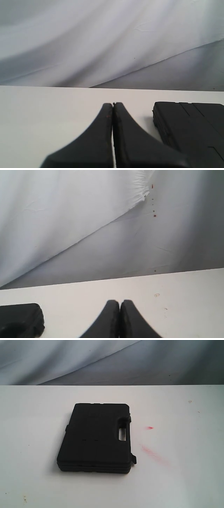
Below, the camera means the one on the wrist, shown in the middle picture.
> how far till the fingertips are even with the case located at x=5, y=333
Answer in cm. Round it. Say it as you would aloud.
twenty-seven centimetres
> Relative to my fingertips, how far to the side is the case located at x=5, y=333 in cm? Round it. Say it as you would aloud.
twenty-two centimetres left
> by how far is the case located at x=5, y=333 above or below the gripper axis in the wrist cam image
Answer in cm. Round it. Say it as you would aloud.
twenty-one centimetres down
